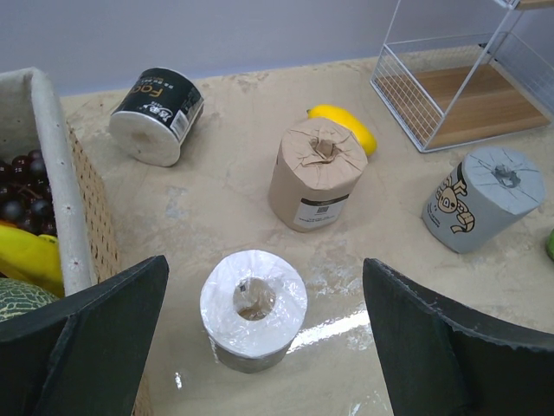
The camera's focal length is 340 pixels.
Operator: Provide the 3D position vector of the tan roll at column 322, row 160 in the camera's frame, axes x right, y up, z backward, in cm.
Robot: (4.6, 5.8, -39.3)
